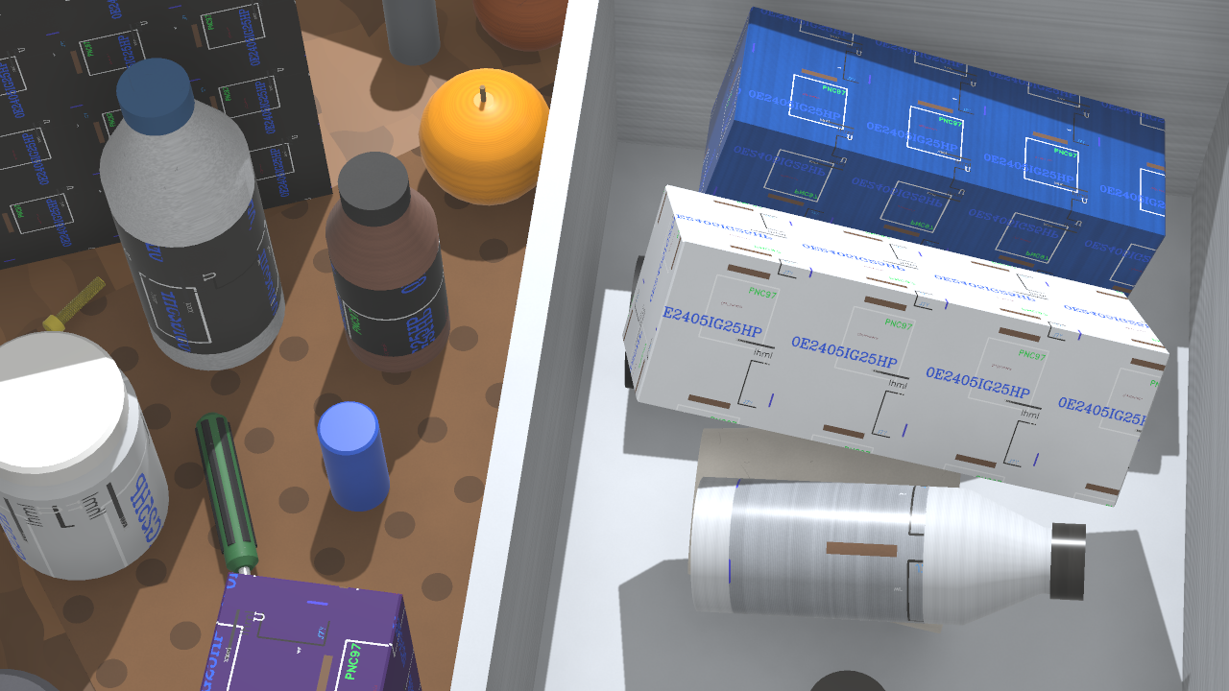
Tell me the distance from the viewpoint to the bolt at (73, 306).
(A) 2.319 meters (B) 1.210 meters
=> (B)
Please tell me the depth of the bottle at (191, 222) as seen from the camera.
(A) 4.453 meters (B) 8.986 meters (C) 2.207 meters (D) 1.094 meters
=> (D)
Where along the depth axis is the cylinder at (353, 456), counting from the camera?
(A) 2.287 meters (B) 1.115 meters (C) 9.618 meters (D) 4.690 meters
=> (B)
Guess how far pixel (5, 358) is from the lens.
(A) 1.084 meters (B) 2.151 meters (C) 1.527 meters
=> (A)
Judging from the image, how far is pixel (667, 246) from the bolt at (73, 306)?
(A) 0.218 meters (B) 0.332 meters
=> (B)
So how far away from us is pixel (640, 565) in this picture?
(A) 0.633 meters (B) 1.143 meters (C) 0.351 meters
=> (B)
